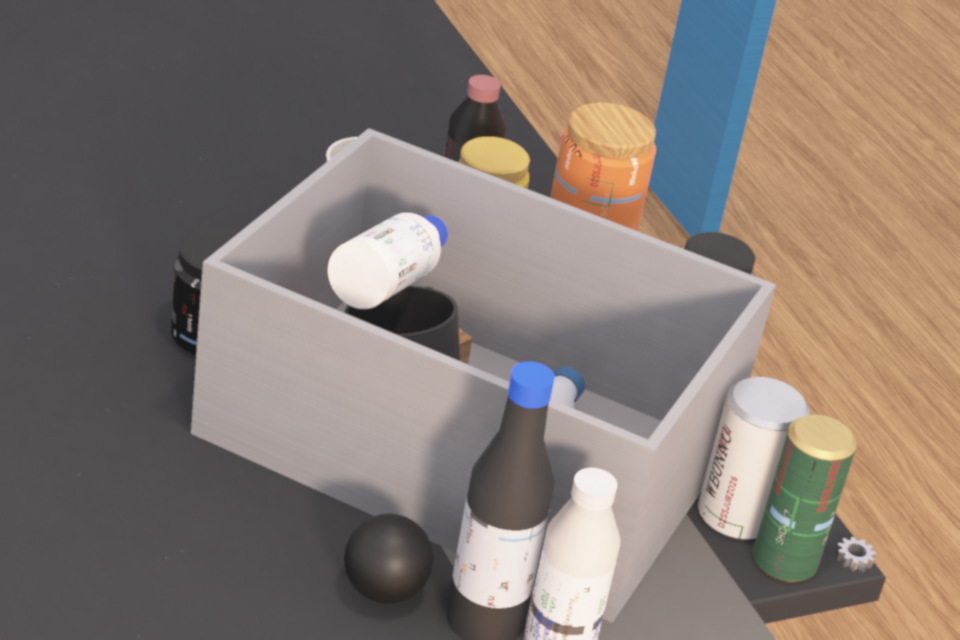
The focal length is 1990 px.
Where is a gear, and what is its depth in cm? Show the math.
Position in the image: (852, 559)
Edges: (837, 548), (873, 560)
Span in pixels = sqrt((873 - 837)**2 + (560 - 548)**2) = 38 px
True span ~ 3.0 cm
Depth = focal length * true span / span in pixels = 1990 * 3.0 / 38 = 157.1 cm
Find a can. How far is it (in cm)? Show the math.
Position in the image: (804, 497)
Edges: (778, 578), (829, 417)
Span in pixels = sqrt((829 - 778)**2 + (578 - 417)**2) = 169 px
True span ~ 13.8 cm
Depth = focal length * true span / span in pixels = 1990 * 13.8 / 169 = 162.5 cm
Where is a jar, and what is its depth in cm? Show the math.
Position in the image: (606, 162)
Edges: (559, 152), (650, 172)
Span in pixels = sqrt((650 - 559)**2 + (172 - 152)**2) = 93 px
True span ~ 8.6 cm
Depth = focal length * true span / span in pixels = 1990 * 8.6 / 93 = 184.0 cm
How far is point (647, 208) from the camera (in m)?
3.318
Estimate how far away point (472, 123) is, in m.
1.879
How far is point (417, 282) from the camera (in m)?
1.768
